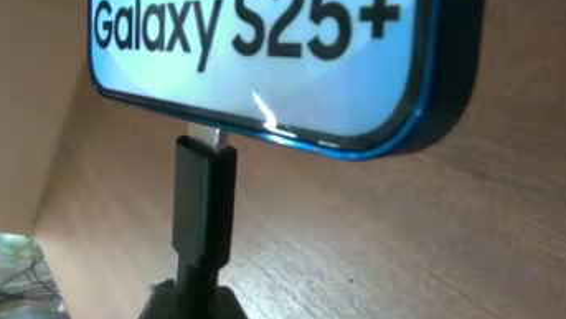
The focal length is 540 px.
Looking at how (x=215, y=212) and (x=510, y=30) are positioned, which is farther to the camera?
(x=510, y=30)

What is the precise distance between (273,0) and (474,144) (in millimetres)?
276

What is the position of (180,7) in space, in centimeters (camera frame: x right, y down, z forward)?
(-1.6, -2.3, 7.9)

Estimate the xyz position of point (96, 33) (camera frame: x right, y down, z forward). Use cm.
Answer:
(-3.6, -2.4, 9.8)

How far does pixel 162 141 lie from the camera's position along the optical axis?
58.0cm

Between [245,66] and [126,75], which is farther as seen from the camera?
[126,75]

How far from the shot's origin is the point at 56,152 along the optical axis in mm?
825

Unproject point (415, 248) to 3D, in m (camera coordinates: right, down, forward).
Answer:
(0.076, 0.052, 0.337)

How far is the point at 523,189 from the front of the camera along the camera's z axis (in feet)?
0.98

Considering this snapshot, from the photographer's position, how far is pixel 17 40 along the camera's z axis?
2.365 feet

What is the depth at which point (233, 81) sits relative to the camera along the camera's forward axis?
0.240 feet

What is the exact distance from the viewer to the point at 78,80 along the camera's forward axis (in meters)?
0.81

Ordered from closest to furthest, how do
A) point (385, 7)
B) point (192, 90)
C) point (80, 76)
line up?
point (385, 7) → point (192, 90) → point (80, 76)

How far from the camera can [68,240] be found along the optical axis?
72.0cm

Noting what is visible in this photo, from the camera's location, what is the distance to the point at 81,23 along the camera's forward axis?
77.8 centimetres

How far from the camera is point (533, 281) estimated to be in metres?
0.29

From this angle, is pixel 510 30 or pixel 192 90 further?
pixel 510 30

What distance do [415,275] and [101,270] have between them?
422 millimetres

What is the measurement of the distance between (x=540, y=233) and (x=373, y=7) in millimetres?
263

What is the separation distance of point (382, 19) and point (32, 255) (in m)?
2.72

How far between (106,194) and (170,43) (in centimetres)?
61.6

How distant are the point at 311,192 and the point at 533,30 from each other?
17.8 centimetres

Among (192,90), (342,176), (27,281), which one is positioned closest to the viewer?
(192,90)
